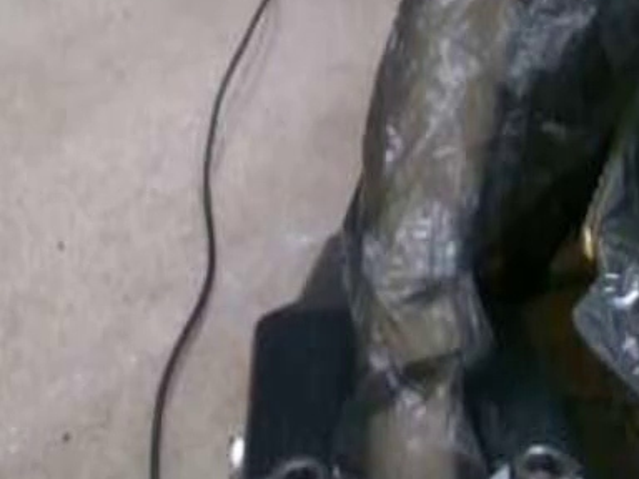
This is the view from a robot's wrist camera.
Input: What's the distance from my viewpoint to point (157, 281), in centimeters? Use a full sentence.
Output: Point (157, 281) sits 71.1 cm from the camera.
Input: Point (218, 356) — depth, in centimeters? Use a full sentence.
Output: The camera sees point (218, 356) at a depth of 65.3 cm.
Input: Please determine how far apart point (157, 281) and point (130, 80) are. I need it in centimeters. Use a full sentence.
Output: The direct distance between point (157, 281) and point (130, 80) works out to 26.8 cm.
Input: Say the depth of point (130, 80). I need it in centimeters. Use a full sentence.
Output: In camera coordinates, point (130, 80) has a depth of 91.4 cm.
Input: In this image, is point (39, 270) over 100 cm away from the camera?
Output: No
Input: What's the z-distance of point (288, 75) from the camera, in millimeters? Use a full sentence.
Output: The distance between the lens and point (288, 75) is 921 mm.
